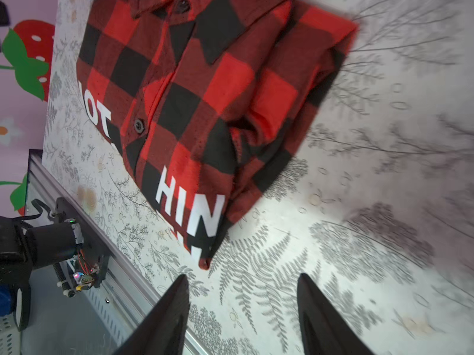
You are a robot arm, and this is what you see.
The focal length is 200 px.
Relative to the jaws, the side-to-side position of the shirt at (206, 79) is 2.6 cm left.
Relative to the jaws, the side-to-side position of the black button at (138, 124) is 9.5 cm left.
Counting only the direction the gripper points, the shirt at (206, 79) is ahead of the jaw tips by 10.2 cm.
